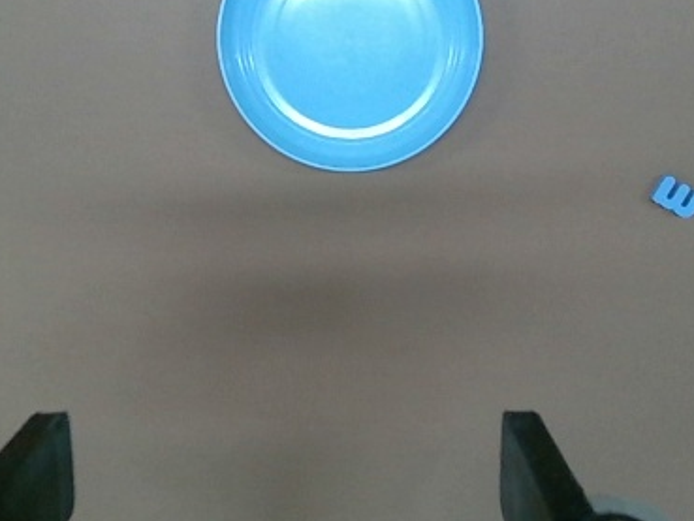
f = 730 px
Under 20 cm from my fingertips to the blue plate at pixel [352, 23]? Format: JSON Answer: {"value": false}
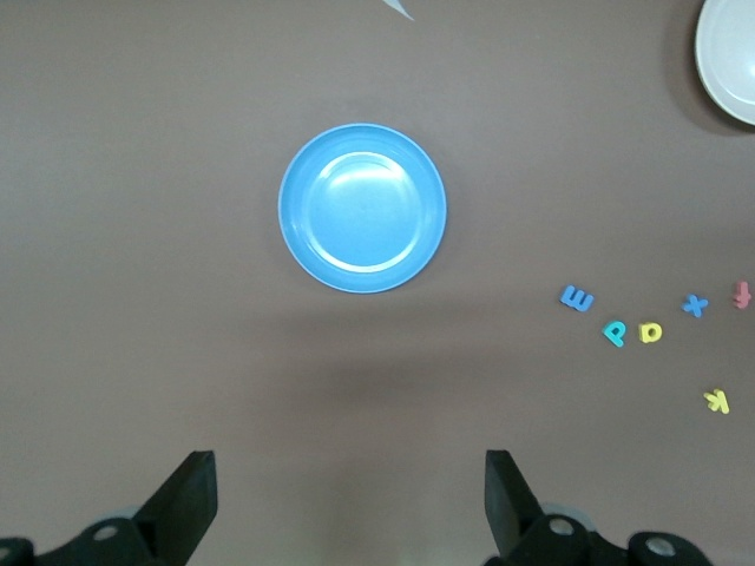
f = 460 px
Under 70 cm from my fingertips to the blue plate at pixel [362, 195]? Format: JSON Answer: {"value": true}
